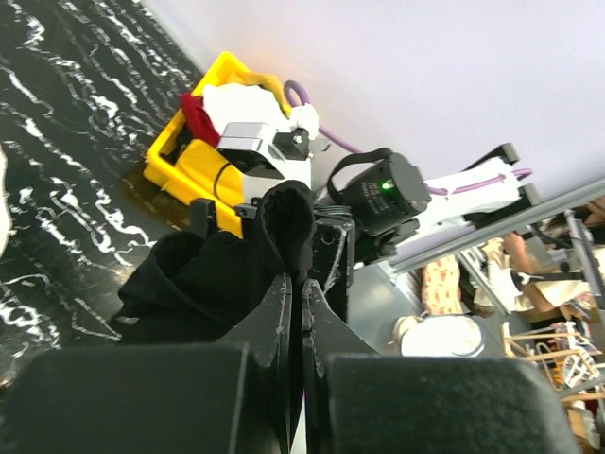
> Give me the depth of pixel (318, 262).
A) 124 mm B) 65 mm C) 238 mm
C
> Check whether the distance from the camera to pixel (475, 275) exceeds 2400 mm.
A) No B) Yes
A
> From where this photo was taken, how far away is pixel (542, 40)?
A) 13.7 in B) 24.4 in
B
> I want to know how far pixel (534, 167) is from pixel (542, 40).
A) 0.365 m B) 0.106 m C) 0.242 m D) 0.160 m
C
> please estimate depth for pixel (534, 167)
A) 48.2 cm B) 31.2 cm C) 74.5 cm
C
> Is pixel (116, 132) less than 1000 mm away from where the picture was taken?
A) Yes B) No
A
